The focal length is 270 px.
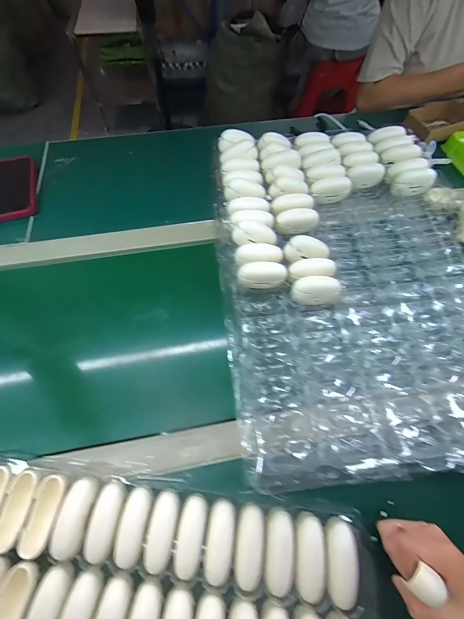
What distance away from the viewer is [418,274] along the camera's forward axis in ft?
1.432

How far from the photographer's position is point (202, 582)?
10.34 inches

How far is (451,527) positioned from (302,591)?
0.184m

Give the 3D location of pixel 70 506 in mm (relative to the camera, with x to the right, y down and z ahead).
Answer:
(-172, 209, 287)

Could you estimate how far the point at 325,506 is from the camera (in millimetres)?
311

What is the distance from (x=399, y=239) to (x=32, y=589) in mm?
655

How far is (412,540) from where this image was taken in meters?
0.244

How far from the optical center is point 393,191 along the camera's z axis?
1.593ft

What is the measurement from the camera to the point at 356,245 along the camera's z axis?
46.5 centimetres

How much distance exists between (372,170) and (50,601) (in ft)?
2.372

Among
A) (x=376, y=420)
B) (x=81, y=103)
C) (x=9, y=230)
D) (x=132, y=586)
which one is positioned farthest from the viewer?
(x=81, y=103)

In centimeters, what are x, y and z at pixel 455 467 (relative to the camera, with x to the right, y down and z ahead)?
(24.5, 17.3, 29.6)

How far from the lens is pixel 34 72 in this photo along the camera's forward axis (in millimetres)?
1821

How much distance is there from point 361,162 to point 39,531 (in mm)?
705

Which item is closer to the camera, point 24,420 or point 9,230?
point 24,420

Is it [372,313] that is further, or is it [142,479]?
[372,313]

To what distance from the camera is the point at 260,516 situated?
28.8cm

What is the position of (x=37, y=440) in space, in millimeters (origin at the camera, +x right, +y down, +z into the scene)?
(-328, 221, 454)

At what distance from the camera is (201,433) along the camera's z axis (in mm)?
347

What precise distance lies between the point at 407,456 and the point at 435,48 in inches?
33.49

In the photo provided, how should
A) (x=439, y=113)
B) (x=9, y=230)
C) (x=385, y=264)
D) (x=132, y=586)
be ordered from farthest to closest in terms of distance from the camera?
(x=439, y=113) → (x=9, y=230) → (x=385, y=264) → (x=132, y=586)

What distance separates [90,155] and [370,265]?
619 millimetres

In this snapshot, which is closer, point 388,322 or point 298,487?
point 298,487
